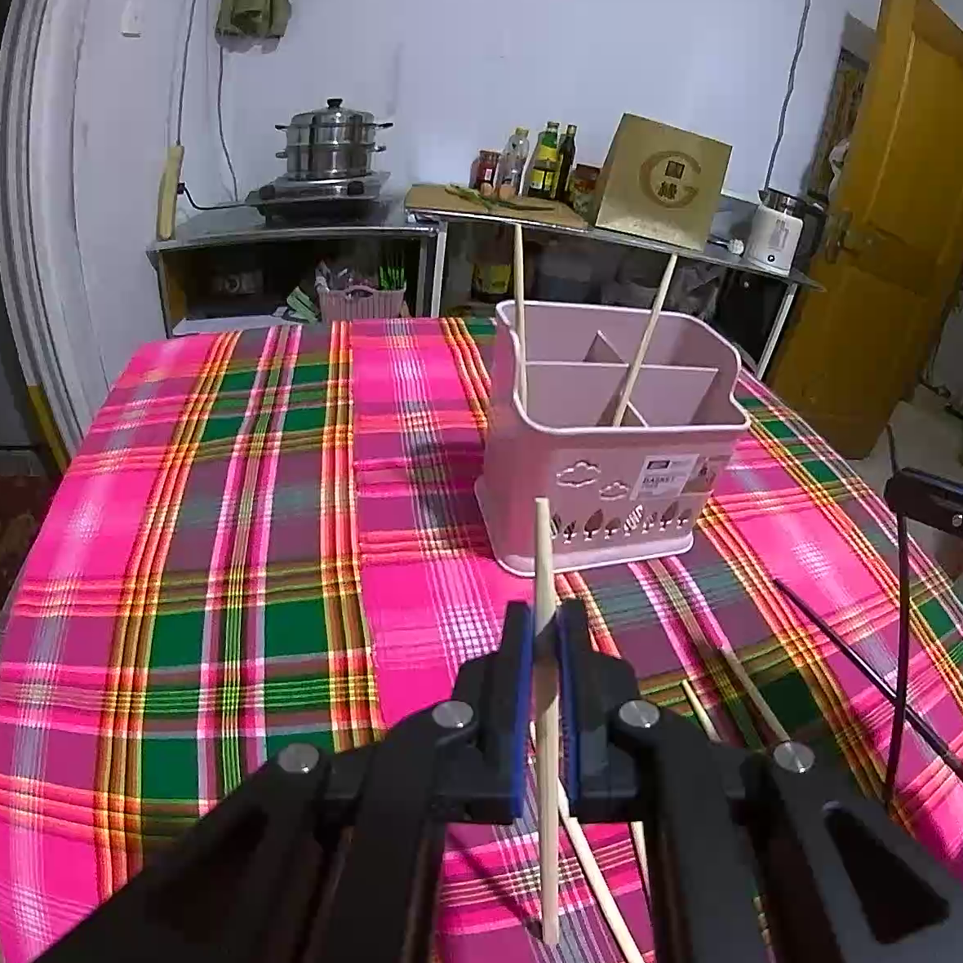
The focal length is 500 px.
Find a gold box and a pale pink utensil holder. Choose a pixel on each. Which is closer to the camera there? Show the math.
Gold box: at (660, 180), depth ≈ 103.9 cm
Pale pink utensil holder: at (628, 490), depth ≈ 29.4 cm
Depths: 29.4 < 103.9
Answer: pale pink utensil holder
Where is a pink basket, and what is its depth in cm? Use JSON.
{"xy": [361, 302], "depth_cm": 111.5}
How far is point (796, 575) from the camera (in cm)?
35.1
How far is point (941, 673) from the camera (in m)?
0.29
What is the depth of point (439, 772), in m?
0.07
